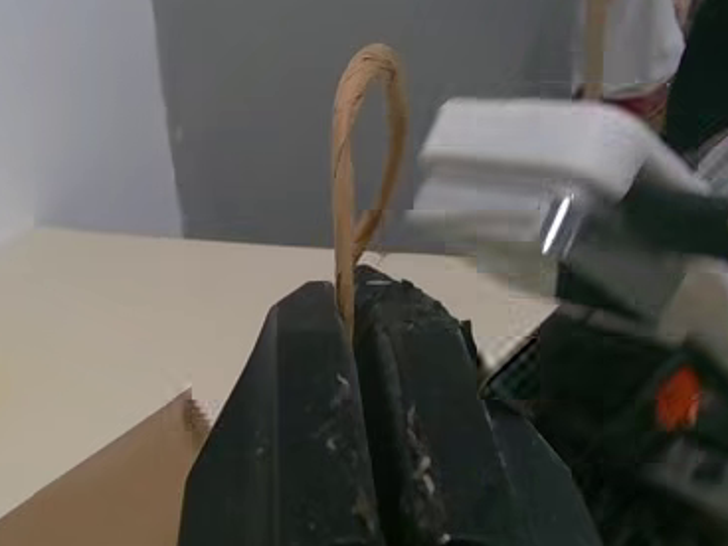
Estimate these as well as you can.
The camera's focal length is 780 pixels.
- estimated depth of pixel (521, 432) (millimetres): 68
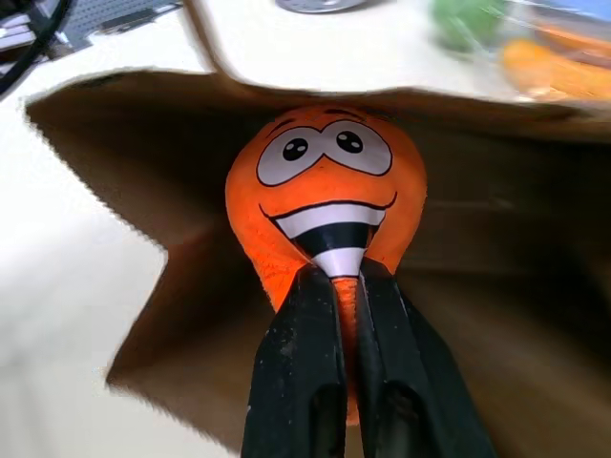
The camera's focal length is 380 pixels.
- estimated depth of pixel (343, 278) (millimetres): 87
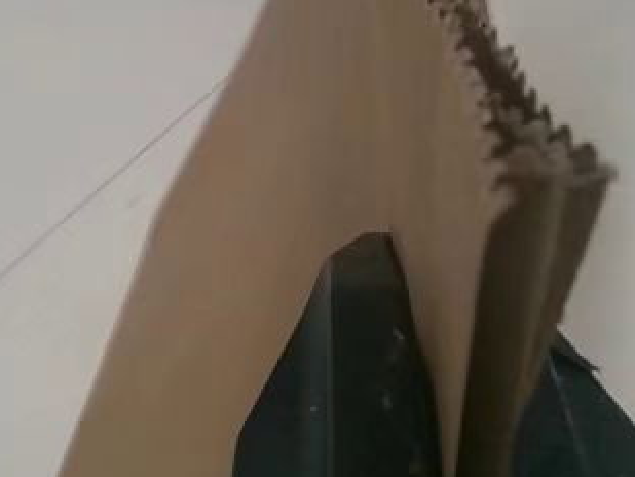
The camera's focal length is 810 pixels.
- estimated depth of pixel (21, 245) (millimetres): 348
